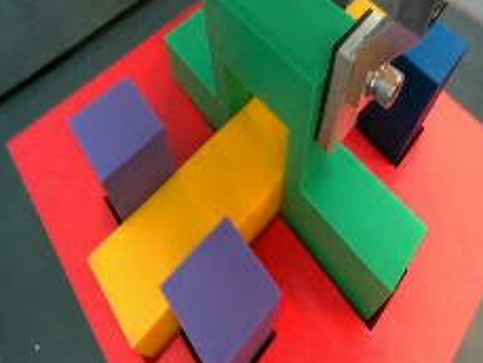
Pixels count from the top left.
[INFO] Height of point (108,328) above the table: 5.4 cm
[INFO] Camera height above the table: 22.2 cm
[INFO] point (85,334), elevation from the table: 0.0 cm
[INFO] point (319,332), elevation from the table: 5.3 cm
